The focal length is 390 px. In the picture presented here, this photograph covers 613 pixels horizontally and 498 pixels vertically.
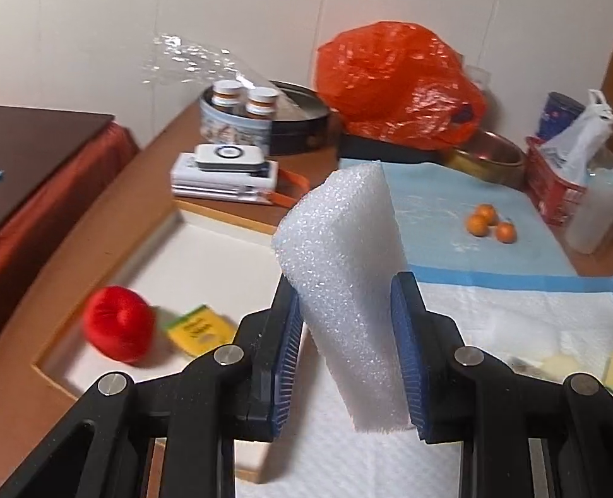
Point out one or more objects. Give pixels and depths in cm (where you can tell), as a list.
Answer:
- white foam block (348, 278): 11.0 cm
- padded tabletop (528, 303)

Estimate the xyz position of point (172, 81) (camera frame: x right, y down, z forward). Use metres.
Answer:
(-0.304, -0.355, 0.759)

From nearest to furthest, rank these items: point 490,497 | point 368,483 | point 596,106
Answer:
point 490,497, point 368,483, point 596,106

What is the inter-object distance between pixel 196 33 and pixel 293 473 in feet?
2.851

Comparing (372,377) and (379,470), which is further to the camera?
(379,470)

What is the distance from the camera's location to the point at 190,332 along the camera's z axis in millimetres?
325

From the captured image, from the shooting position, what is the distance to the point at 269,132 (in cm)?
63.4

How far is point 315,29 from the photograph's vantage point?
758mm

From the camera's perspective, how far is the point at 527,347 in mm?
376

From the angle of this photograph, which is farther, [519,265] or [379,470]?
[519,265]

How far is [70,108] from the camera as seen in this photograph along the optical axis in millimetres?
898

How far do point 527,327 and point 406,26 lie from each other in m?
0.534

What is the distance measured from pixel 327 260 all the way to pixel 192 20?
0.871 meters

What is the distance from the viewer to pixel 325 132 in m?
0.707

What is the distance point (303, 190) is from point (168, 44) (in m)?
0.477

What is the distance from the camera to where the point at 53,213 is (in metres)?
0.630

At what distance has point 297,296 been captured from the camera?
0.114 meters

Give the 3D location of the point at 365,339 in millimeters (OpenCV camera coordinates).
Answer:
(18, 28, 116)
